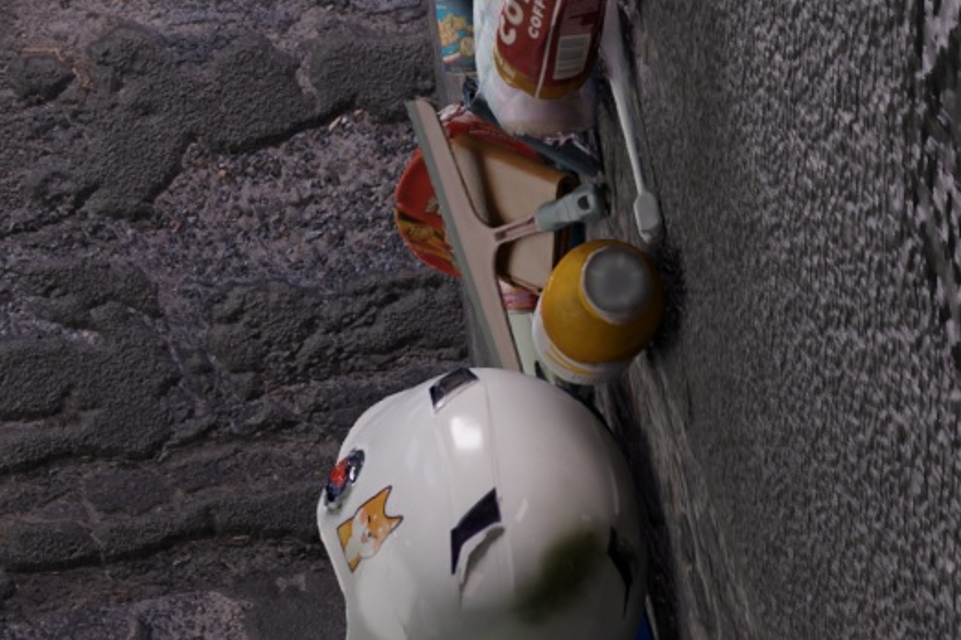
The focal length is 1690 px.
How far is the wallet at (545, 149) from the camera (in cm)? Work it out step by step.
Edges: (457, 105), (606, 171)
True size ~ 11.1 cm
Size in the image = sqrt((606 - 457)**2 + (171 - 105)**2) = 163 px
Depth = focal length * true size / size in the image = 1690 * 11.1 / 163 = 115.1 cm
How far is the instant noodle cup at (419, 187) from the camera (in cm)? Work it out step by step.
Edges: (505, 130), (410, 251)
True size ~ 13.3 cm
Size in the image = sqrt((505 - 410)**2 + (251 - 130)**2) = 154 px
Depth = focal length * true size / size in the image = 1690 * 13.3 / 154 = 146.0 cm
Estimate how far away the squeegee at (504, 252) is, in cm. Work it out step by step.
Edges: (544, 166), (476, 364)
True size ~ 15.0 cm
Size in the image = sqrt((544 - 476)**2 + (364 - 166)**2) = 209 px
Depth = focal length * true size / size in the image = 1690 * 15.0 / 209 = 121.3 cm
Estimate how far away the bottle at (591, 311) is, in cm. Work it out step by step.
Edges: (598, 240), (598, 384)
True size ~ 8.2 cm
Size in the image = 384 - 240 = 144 px
Depth = focal length * true size / size in the image = 1690 * 8.2 / 144 = 96.2 cm
